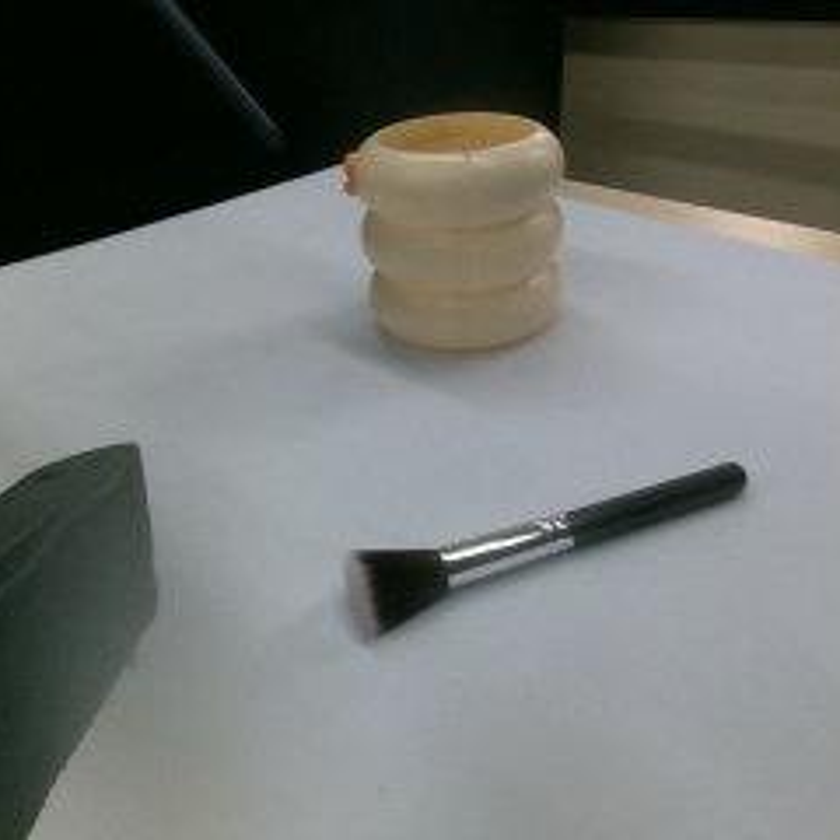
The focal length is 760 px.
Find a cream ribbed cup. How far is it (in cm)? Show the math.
Location: (460, 225)
Opposite edges: (362, 232), (558, 232)
Size in pixels = 558 − 362 = 196 px
True size ≈ 9.6 cm
Depth = focal length × true size / size in pixels = 760 × 9.6 / 196 = 37.2 cm
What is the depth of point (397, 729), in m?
0.21
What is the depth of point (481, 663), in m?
0.23
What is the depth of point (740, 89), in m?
1.45
